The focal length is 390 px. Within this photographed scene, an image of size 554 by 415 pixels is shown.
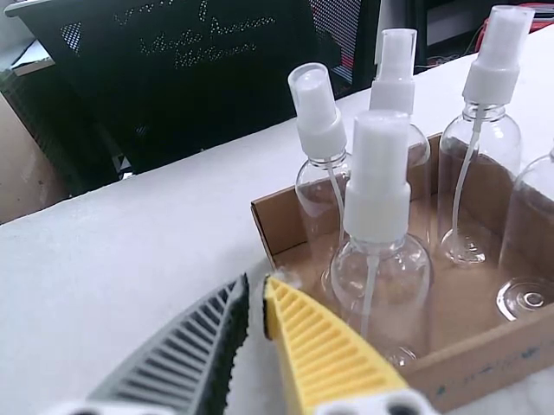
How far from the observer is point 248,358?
0.733 feet

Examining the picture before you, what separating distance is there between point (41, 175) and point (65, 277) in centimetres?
48.5

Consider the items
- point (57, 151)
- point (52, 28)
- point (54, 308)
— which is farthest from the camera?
point (57, 151)

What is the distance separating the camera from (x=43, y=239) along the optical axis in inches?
13.11

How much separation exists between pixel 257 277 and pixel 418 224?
0.12 m

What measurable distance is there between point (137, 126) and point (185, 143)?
0.212ft

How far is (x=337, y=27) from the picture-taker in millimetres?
506

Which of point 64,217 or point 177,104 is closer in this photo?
point 64,217

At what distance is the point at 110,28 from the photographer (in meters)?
0.41

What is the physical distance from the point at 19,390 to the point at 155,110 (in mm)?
330

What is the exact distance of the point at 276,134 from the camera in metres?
0.38

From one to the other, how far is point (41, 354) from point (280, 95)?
0.40 meters

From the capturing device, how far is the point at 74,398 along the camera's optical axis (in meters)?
0.23

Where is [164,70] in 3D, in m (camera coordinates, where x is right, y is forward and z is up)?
(-0.123, 0.451, 0.154)

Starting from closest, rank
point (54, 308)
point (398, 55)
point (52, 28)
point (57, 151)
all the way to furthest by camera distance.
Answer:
point (398, 55)
point (54, 308)
point (52, 28)
point (57, 151)

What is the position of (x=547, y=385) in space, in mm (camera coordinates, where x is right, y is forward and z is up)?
(129, 181, -85)

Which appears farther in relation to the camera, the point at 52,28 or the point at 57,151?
the point at 57,151

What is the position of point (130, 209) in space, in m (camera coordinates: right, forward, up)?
(-0.123, 0.340, -0.004)

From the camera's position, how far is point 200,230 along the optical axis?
1.005 ft

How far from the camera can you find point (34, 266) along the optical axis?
311 millimetres

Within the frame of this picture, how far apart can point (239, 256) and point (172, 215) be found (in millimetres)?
78

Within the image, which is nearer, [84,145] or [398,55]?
[398,55]

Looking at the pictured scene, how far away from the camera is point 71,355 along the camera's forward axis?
0.25 metres
